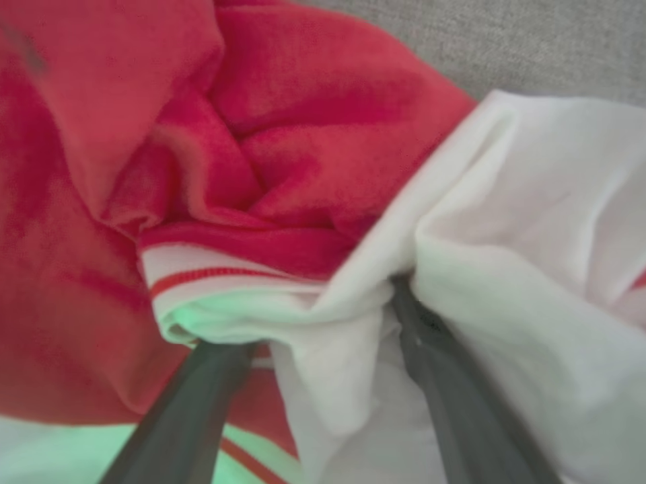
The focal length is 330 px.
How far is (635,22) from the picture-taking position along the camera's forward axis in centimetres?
8.6

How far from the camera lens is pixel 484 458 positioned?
56 millimetres

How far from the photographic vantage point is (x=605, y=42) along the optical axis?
0.283 feet

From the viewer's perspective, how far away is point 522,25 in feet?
0.279

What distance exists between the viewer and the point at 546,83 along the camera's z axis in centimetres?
8.7

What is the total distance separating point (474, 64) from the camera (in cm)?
8.6

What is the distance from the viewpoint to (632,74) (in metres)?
0.087

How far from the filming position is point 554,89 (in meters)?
0.087
